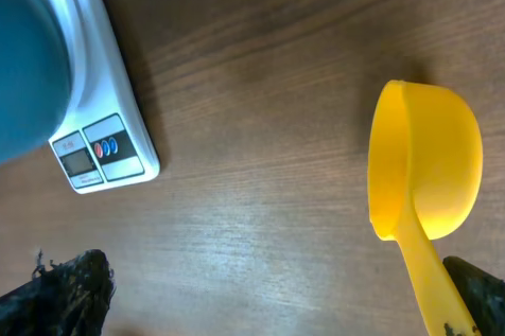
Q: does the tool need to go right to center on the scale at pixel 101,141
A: no
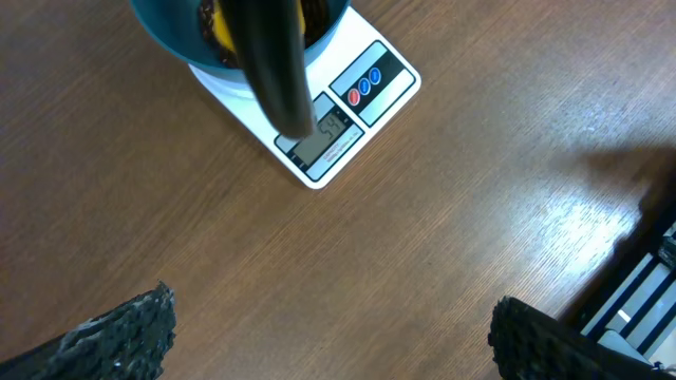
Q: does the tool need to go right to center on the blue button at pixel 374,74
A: yes
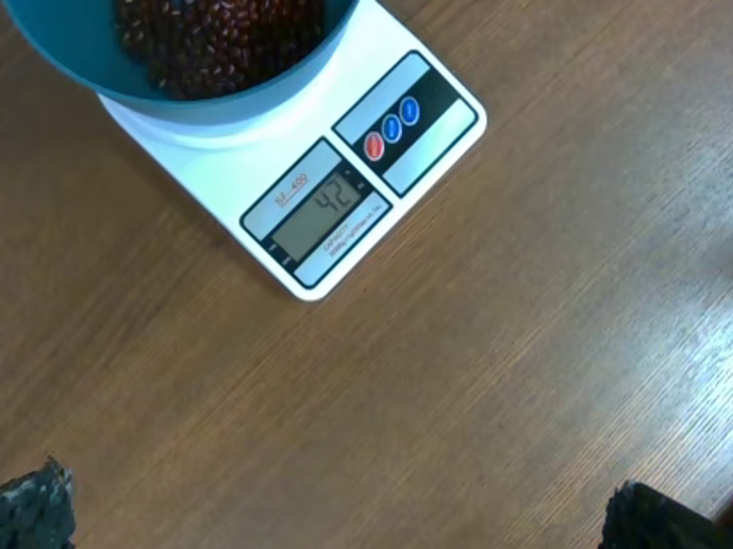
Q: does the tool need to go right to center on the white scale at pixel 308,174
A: no
